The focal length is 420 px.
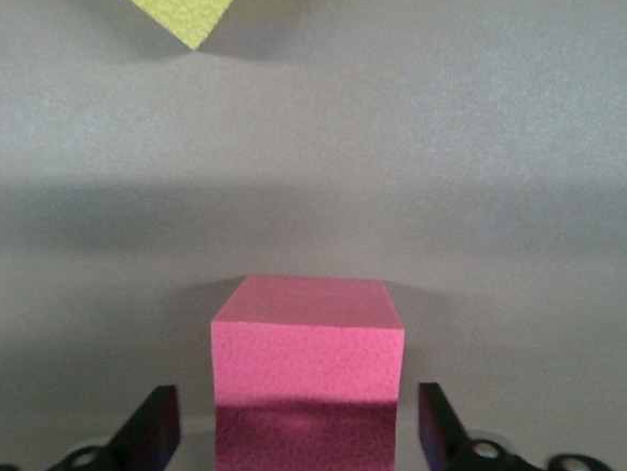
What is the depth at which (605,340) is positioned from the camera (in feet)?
0.589

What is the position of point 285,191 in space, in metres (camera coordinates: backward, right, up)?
(-0.177, -0.012, 0.018)

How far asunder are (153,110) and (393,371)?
0.139 meters

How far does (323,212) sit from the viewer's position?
0.178 m

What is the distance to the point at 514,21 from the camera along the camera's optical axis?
6.32 inches

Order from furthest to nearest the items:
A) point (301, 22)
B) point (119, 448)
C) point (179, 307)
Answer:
point (179, 307) → point (301, 22) → point (119, 448)

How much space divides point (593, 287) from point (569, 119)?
0.073 m

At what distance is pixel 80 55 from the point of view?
17.3cm

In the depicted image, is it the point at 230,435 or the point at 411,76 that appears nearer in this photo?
the point at 230,435

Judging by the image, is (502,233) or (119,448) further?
(502,233)

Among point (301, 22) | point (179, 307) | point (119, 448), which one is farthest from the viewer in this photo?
point (179, 307)

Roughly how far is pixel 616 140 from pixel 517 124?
0.042 meters

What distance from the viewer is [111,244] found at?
186 millimetres

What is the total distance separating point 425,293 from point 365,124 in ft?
0.251

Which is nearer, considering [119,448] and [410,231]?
[119,448]

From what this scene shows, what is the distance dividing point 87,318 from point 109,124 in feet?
0.286

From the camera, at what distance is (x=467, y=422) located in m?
0.190

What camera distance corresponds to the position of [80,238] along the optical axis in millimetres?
186

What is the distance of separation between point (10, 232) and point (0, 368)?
0.066 meters

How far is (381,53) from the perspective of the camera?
16.6 cm

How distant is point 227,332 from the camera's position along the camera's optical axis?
124mm

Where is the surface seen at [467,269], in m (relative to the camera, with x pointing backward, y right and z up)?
(-0.178, 0.067, -0.015)

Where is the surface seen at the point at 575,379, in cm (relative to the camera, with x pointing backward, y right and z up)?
(-18.3, 11.9, -6.5)
